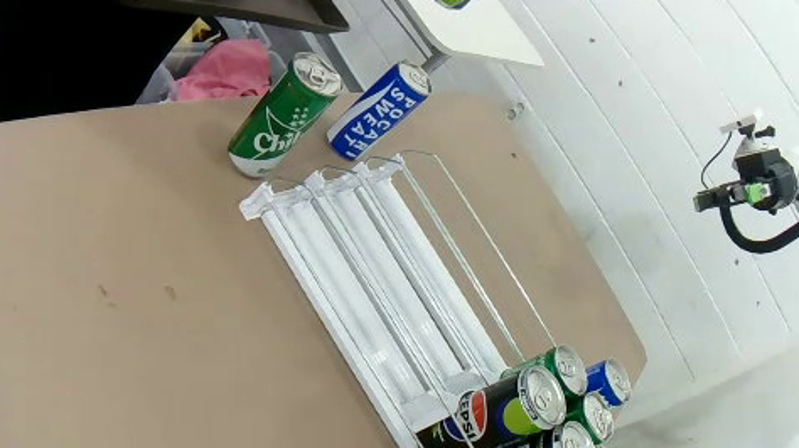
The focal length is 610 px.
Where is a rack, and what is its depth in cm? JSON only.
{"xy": [366, 245], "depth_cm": 64.6}
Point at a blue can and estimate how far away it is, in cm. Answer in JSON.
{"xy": [400, 90], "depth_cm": 62.7}
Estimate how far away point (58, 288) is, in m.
0.396
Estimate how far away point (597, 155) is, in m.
1.771
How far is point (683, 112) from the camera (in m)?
1.576
